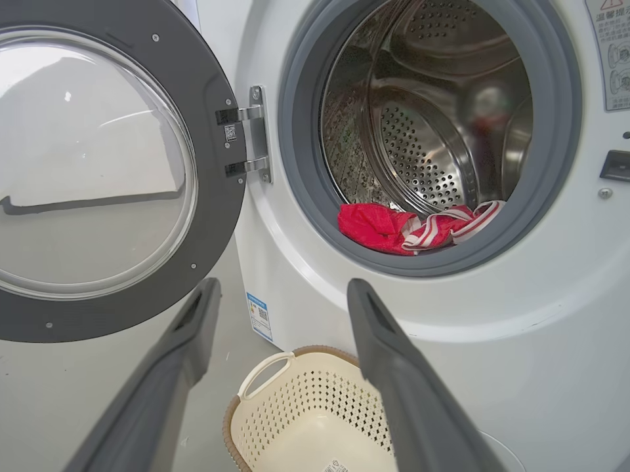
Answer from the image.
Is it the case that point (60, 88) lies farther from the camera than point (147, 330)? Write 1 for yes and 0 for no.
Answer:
0
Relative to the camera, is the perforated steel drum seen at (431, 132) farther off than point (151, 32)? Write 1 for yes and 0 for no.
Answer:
1
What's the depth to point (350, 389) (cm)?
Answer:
Approximately 53.2 centimeters.
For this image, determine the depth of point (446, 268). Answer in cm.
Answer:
It's about 39.2 centimeters away.
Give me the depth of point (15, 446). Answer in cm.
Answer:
The camera is 49.7 centimeters from point (15, 446).
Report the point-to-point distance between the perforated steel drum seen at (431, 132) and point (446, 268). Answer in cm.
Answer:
They're about 43.6 centimeters apart.
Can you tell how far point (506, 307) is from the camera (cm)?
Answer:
Estimated at 36.1 centimeters.
